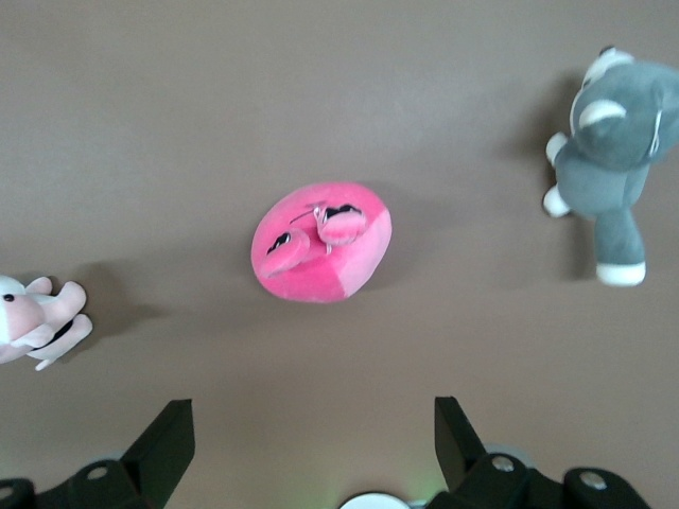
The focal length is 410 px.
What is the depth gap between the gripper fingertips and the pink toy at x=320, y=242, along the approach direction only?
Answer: 29.7 centimeters
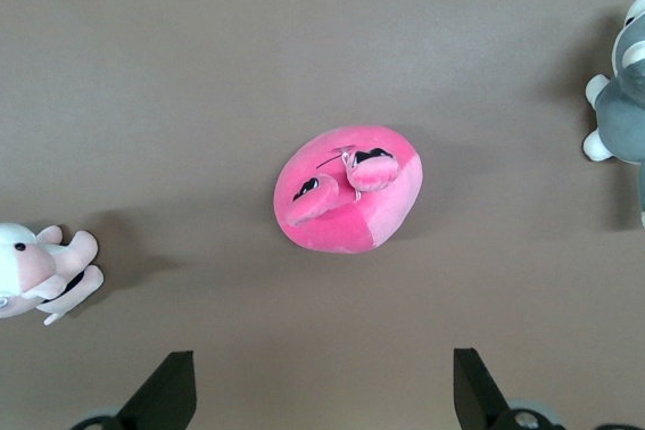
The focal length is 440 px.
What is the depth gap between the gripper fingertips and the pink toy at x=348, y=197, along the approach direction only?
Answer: 30.0 centimeters
